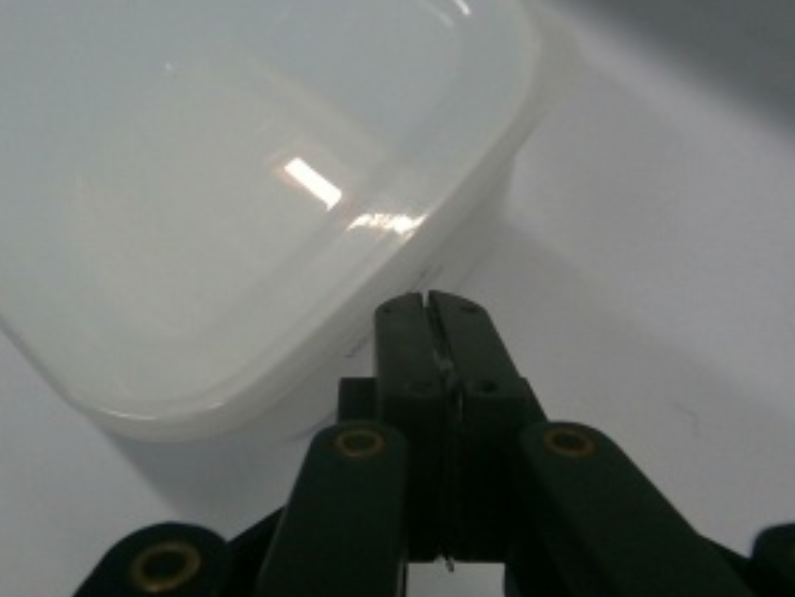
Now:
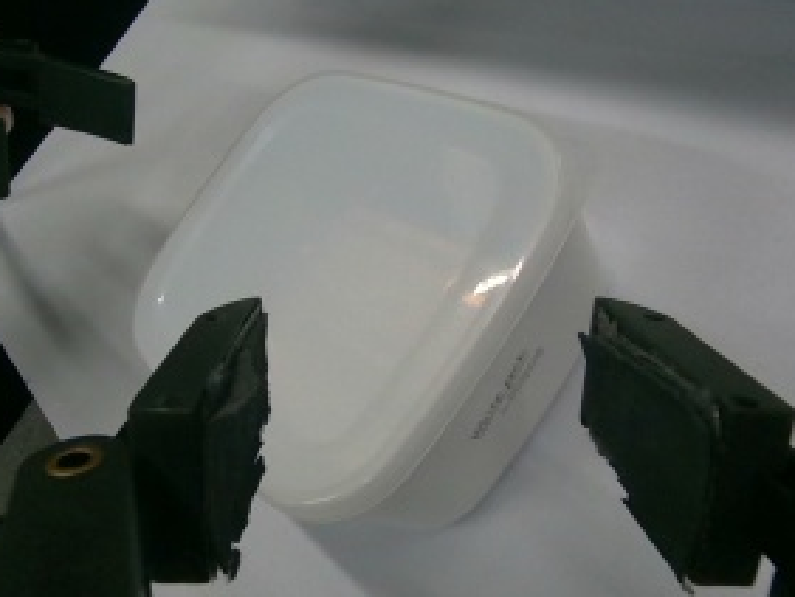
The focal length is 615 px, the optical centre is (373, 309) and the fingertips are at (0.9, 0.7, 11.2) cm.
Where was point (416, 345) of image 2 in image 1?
[304, 247]
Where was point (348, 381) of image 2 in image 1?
[204, 266]
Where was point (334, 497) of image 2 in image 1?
[165, 416]
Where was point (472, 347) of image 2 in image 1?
[373, 273]
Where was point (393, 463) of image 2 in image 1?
[252, 382]
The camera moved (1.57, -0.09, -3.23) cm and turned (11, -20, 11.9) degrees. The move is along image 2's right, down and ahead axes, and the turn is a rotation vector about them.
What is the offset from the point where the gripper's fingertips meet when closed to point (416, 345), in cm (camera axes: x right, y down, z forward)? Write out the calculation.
In image 1: (304, 247)
Lens distortion: small
Without the rotation = (304, 247) rotated by (-11, 20, -11.9) degrees = (522, 359)
Parallax in x = 522 - 416 = 106 px
Pixels from centre = 522 - 373 = 149 px
Depth = (focal length * move right - pixels from centre * move ahead) / parallax = (615 * 1.57 - 149 * (-3.23)) / 106 = (965.55 - (-481.27)) / 106 = 1446.82 / 106 = 13.6 cm
Right of the camera = (x - centre x) * depth / focal length = (416 - 373) * 13.6 / 615 = 1.0 cm
Down from the camera = (y - centre y) * depth / focal length = (345 - 309) * 13.6 / 615 = 0.8 cm
Offset = (right, down, depth) - fingertips = (1.0, 0.8, 13.6) - (0.9, 0.7, 11.2) = (0.1, 0.1, 2.4) cm
Is that point where the fingertips would close? no
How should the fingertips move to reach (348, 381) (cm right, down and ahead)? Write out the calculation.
In image 1: (204, 266)
Lens distortion: small
Without the rotation = (204, 266) rotated by (-11, 20, -11.9) degrees = (429, 397)
Parallax in x = 429 - 348 = 81 px
Pixels from centre = 429 - 373 = 56 px
Depth = (focal length * move right - pixels from centre * move ahead) / parallax = (615 * 1.57 - 56 * (-3.23)) / 81 = (965.55 - (-180.88)) / 81 = 1146.43 / 81 = 14.2 cm
Right of the camera = (x - centre x) * depth / focal length = (348 - 373) * 14.2 / 615 = -0.6 cm
Down from the camera = (y - centre y) * depth / focal length = (381 - 309) * 14.2 / 615 = 1.7 cm
Offset = (right, down, depth) - fingertips = (-0.6, 1.7, 14.2) - (0.9, 0.7, 11.2) = (-1.5, 1.0, 3.0) cm
Is that point where the fingertips would close? no
